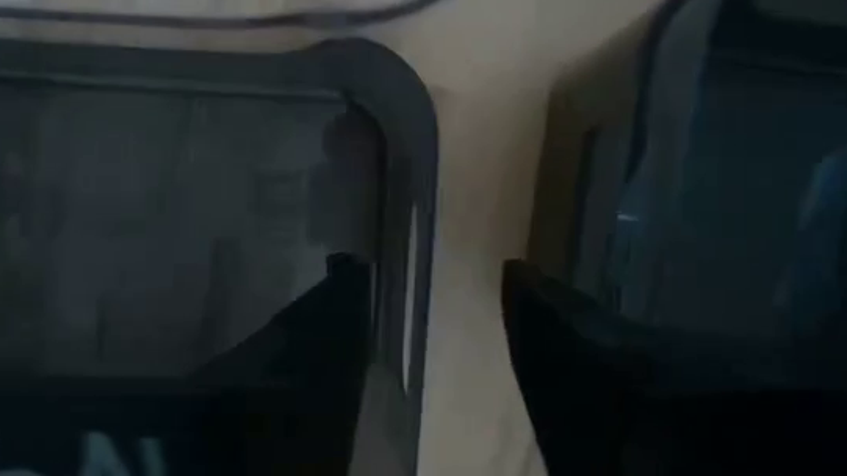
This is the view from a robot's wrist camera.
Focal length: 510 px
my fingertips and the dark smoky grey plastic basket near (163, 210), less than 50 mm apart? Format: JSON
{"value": false}
